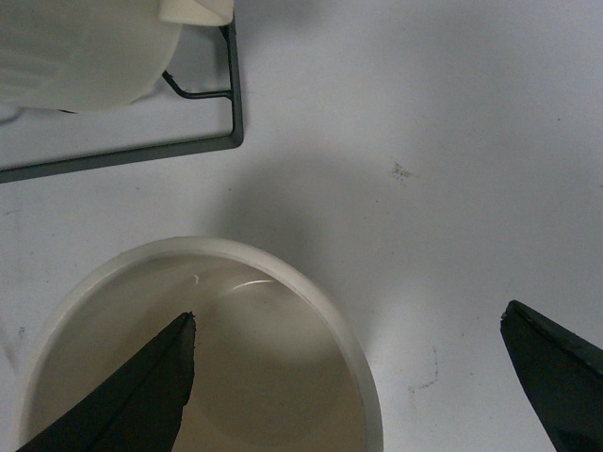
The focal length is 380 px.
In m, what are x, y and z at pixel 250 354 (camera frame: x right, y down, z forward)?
(-0.024, 0.058, 0.175)

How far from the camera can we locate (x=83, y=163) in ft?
0.651

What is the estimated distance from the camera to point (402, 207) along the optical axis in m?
0.179

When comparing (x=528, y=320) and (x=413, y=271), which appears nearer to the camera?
(x=528, y=320)

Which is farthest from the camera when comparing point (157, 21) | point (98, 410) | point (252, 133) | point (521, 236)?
point (252, 133)

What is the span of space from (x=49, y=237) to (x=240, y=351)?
0.398 feet

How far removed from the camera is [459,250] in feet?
0.568

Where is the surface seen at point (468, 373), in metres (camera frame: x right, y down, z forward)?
(0.074, 0.063, 0.165)

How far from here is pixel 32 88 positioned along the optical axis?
3.95 inches

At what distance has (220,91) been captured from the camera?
191mm

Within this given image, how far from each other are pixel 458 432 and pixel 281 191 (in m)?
0.136

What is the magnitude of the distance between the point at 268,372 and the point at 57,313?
98 millimetres

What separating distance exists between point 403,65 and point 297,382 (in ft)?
0.535

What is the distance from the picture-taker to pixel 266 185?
188mm

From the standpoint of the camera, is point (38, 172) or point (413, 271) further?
point (38, 172)

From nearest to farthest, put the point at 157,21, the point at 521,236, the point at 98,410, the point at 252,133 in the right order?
the point at 98,410 → the point at 157,21 → the point at 521,236 → the point at 252,133

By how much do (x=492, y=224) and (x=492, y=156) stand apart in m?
0.033

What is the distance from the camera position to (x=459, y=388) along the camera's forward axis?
16.5cm

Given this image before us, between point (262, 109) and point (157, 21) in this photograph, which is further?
point (262, 109)

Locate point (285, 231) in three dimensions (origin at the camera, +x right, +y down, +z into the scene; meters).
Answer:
(-0.008, 0.000, 0.184)

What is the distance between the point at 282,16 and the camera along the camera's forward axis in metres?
0.201

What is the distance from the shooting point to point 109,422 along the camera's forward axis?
0.065 meters
